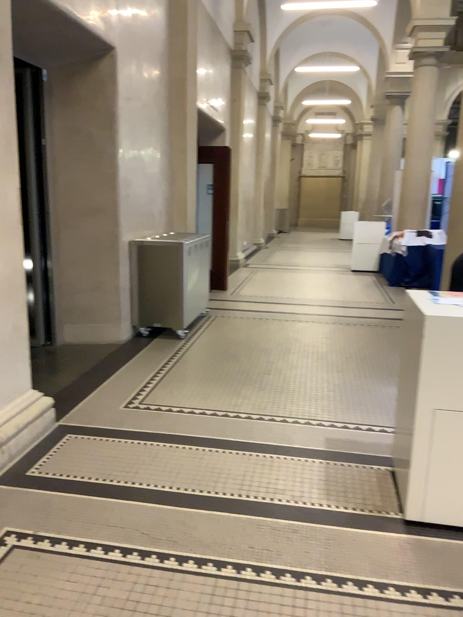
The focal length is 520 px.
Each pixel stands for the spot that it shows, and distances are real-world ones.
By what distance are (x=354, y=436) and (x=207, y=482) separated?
104cm

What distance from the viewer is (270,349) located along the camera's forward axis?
4930mm

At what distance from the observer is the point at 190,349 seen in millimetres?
4918

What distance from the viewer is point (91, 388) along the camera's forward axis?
390cm

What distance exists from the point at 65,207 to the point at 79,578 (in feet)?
11.8

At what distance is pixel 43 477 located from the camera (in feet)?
8.69

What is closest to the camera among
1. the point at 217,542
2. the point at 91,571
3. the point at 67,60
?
the point at 91,571

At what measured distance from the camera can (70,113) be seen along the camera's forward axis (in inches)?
185

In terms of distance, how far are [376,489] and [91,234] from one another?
11.5 ft

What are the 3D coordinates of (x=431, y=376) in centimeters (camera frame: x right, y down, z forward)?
(85, 31, 218)

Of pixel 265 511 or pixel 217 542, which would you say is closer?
pixel 217 542

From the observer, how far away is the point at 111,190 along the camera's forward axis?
4.87 m

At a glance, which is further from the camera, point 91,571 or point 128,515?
point 128,515

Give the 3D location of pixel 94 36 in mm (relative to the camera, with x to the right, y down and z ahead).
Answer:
(-1142, -2224, 4316)

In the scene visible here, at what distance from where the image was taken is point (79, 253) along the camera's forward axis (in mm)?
4949

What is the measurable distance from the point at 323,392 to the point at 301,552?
1803 mm

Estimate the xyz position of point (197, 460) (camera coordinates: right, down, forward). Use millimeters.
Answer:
(-183, 886, 2877)

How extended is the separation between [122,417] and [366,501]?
167cm

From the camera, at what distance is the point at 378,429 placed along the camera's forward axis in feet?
10.8

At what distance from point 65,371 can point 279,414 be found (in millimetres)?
1850

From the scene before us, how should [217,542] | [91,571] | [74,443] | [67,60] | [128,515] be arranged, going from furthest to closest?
[67,60] → [74,443] → [128,515] → [217,542] → [91,571]

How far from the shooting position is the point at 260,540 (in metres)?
2.22

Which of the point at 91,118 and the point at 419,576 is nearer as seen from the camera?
the point at 419,576
